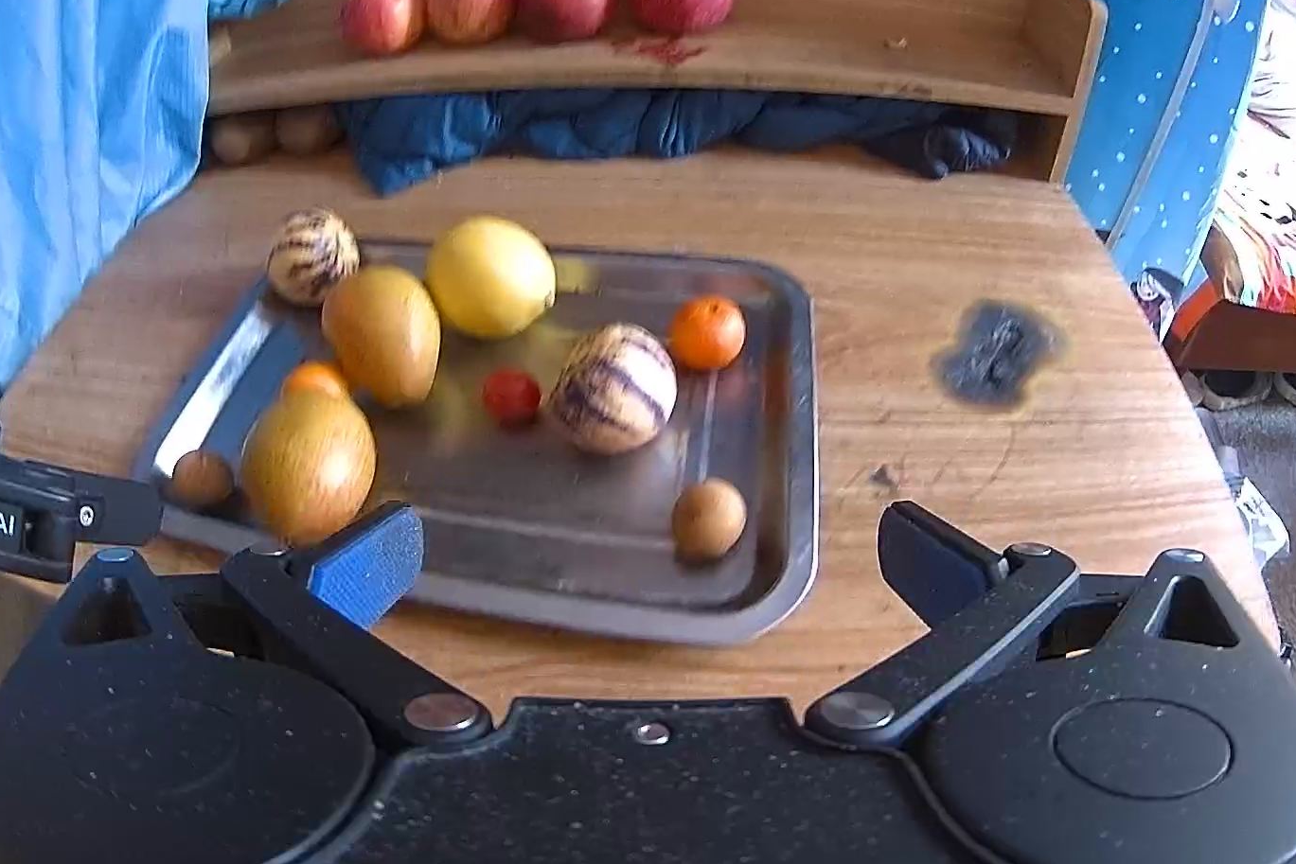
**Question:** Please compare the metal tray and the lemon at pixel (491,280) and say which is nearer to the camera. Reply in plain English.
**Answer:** Between the metal tray and the lemon at pixel (491,280), the lens is nearest to the metal tray.

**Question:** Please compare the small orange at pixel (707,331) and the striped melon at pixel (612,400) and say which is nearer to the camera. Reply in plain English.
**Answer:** Between the small orange at pixel (707,331) and the striped melon at pixel (612,400), the lens is nearest to the striped melon.

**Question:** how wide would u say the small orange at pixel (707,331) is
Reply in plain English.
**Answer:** The estimated width of the small orange at pixel (707,331) is 3.4 cm.

